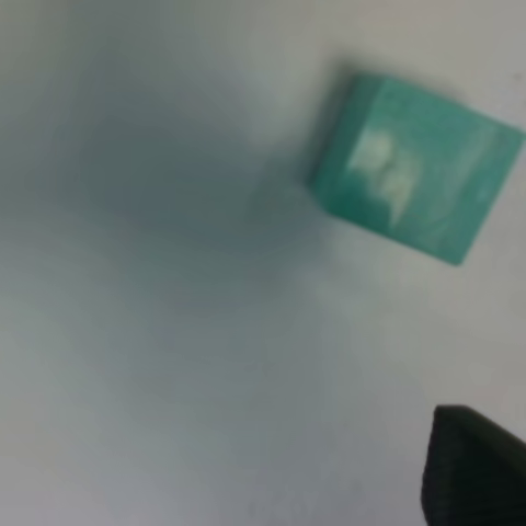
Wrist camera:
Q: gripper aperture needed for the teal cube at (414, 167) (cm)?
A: roughly 4.9 cm
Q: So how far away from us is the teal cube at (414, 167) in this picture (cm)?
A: roughly 18.0 cm
